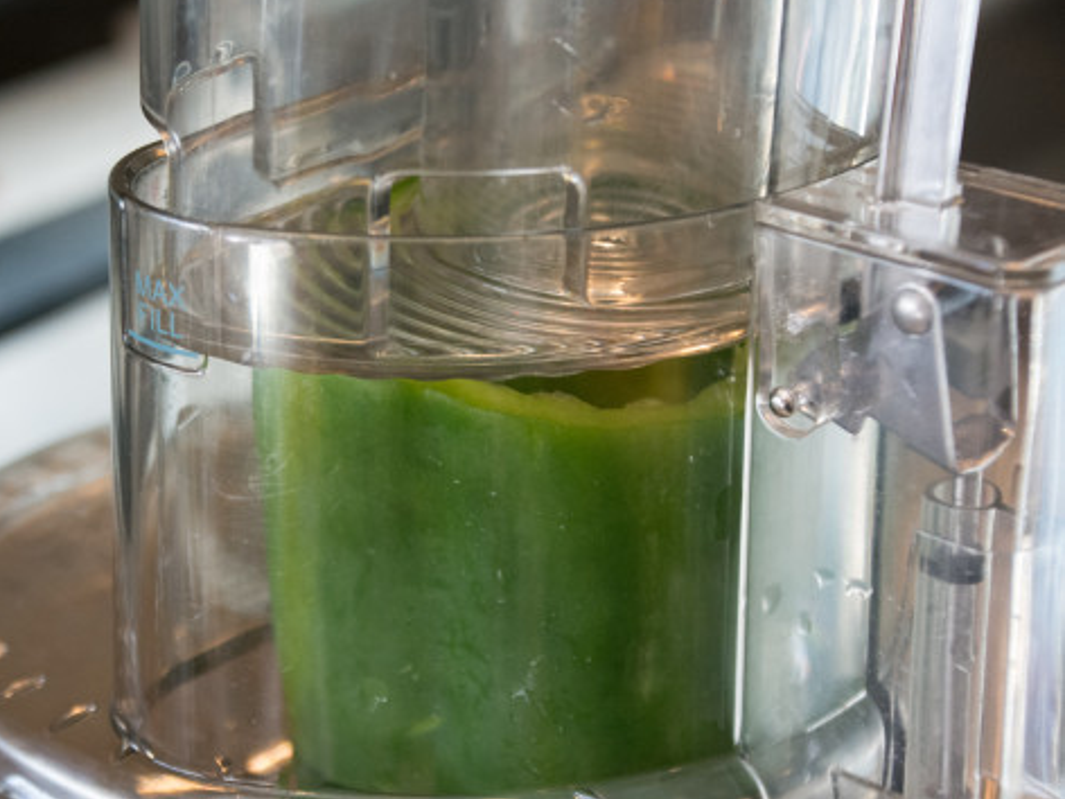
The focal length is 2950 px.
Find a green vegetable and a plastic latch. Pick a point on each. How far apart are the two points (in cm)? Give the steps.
Green vegetable: at (504, 572), depth ≈ 46.6 cm
Plastic latch: at (899, 314), depth ≈ 43.5 cm
Offset in the image plane ≈ 6.9 cm
Depth offset = 46.6 - 43.5 = 3.1 cm
Straight-line distance = √(offset in the image plane² + depth offset²) = √(6.9² + 3.1²) = 7.6 cm
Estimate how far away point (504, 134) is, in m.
0.477
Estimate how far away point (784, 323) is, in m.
0.452
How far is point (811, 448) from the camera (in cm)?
46.4
